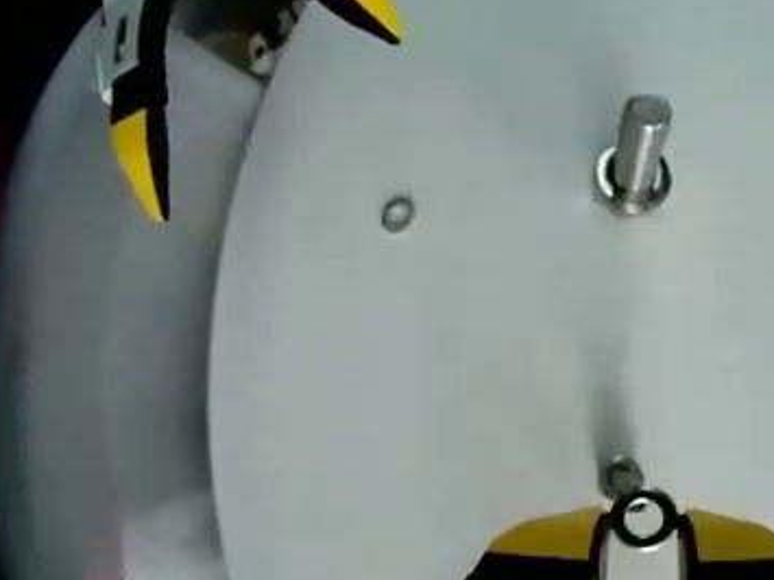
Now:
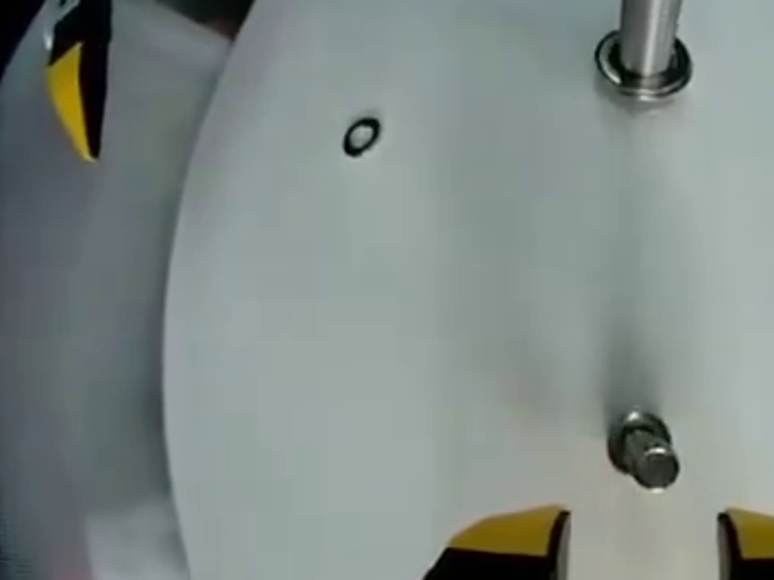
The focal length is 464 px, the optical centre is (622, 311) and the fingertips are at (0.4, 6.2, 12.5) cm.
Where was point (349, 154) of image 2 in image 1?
[385, 229]
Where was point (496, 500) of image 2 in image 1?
[508, 514]
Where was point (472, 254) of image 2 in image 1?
[491, 327]
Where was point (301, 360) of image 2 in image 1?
[345, 400]
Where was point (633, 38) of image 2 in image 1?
[625, 161]
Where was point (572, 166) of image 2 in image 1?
[572, 263]
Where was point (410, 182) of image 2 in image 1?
[437, 260]
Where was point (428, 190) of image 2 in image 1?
[455, 271]
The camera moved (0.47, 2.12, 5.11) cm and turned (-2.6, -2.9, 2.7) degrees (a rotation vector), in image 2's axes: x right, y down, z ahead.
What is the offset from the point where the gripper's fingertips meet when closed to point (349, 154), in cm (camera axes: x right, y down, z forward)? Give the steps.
In image 1: (385, 229)
Lens distortion: too large to triangulate
Depth ≈ 16.3 cm
Right of the camera ≈ -11.5 cm
Down from the camera ≈ -6.6 cm
From the fingertips = (right, down, depth) - fingertips = (-11.5, -6.6, 16.3) - (0.4, 6.2, 12.5) = (-11.9, -12.8, 3.8) cm
If I closed now, would that point be between the fingertips? no
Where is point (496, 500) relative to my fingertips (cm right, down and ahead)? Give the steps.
In image 1: (508, 514)
Lens distortion: significant, but it mostly cancels in the depth
With the camera's turn undone = (508, 514) rotated by (2.6, 2.9, -2.7) degrees = (543, 492)
Disparity in x = 543 - 496 = 47 px
Pixels from centre = 543 - 622 = -79 px
Depth = (focal length * move right - pixels from centre * move ahead) / disparity = (464 * 0.47 - (-79) * 5.11) / 47 = (218.08 - (-403.69)) / 47 = 621.77 / 47 = 13.2 cm
Right of the camera ≈ -3.9 cm
Down from the camera ≈ 5.9 cm
From the fingertips = (right, down, depth) - fingertips = (-3.9, 5.9, 13.2) - (0.4, 6.2, 12.5) = (-4.3, -0.3, 0.7) cm
If I closed now, would that point be between the fingertips? maybe
